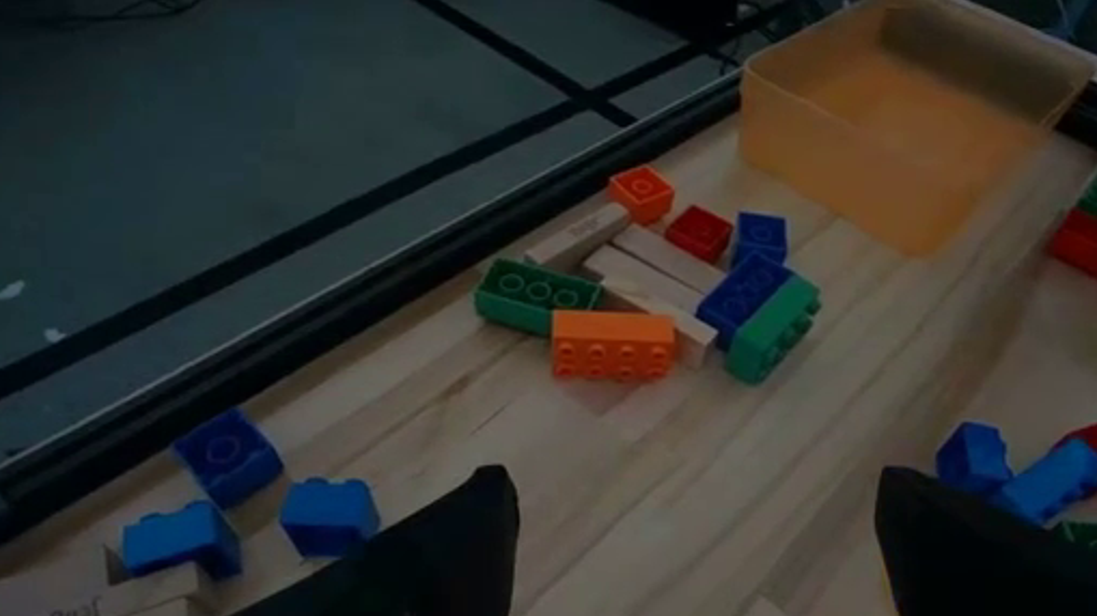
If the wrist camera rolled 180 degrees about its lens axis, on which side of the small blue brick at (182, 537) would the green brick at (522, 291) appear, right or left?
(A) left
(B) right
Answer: (A) left
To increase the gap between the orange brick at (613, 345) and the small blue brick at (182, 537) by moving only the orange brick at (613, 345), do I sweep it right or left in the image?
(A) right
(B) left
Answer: (A) right
